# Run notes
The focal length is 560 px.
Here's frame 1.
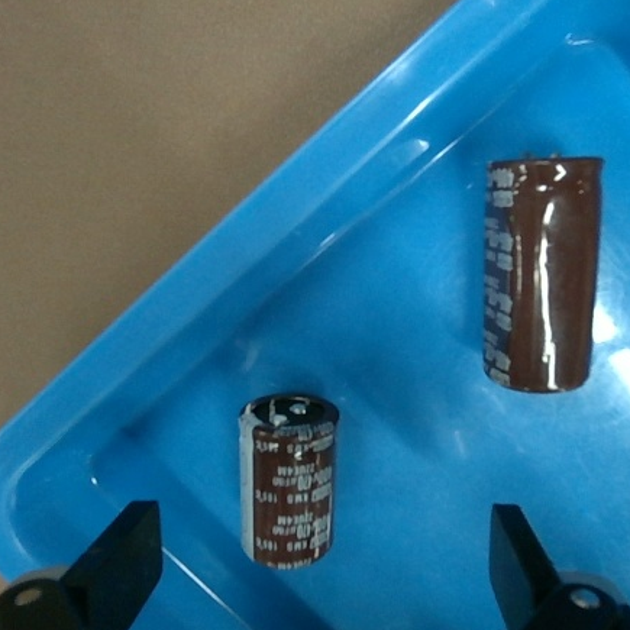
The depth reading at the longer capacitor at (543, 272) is 13.9cm.
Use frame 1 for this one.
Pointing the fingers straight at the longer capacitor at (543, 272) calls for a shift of 5.6cm right and 7.6cm up.
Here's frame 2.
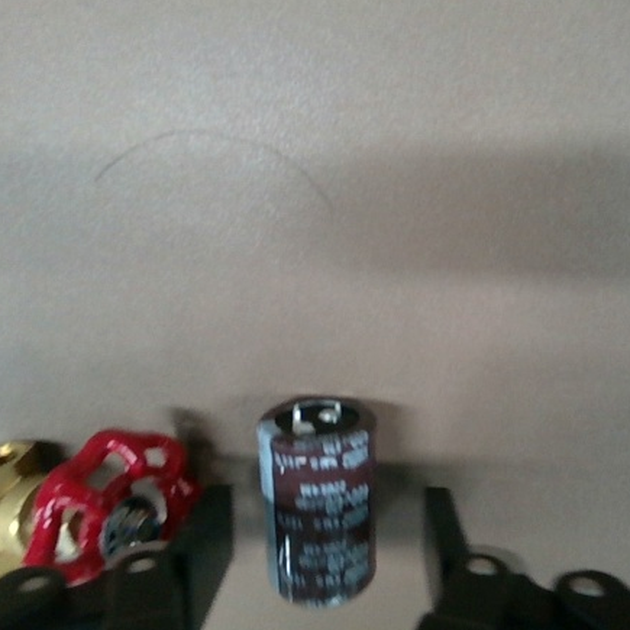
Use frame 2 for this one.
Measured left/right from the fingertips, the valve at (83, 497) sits 5.4cm left.
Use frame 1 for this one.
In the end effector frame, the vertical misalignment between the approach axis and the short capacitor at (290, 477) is 1.9cm up.
